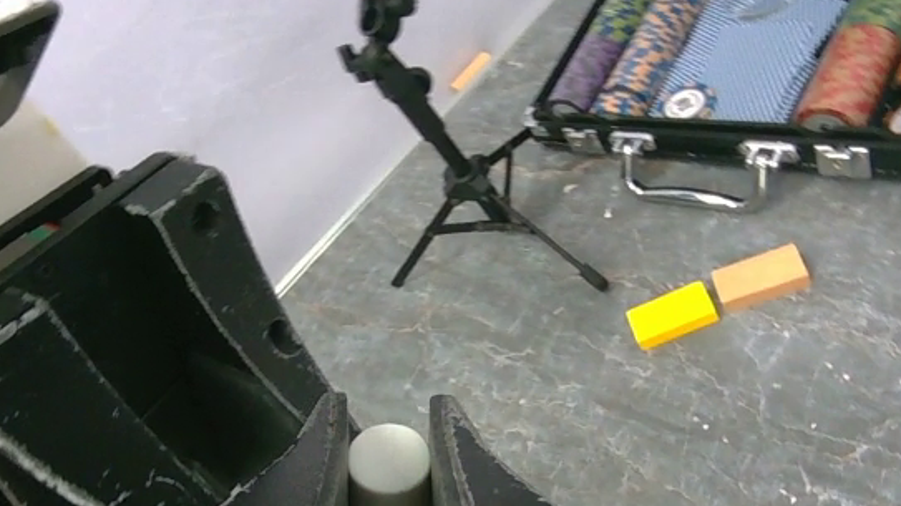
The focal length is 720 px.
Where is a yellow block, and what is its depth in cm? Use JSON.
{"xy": [676, 314], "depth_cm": 44.8}
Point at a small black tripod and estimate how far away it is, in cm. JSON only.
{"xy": [387, 4], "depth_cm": 43.2}
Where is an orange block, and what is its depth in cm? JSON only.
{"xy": [769, 276], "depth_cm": 42.8}
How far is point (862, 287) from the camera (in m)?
0.407
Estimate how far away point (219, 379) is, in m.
0.165
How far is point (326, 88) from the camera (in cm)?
70.9
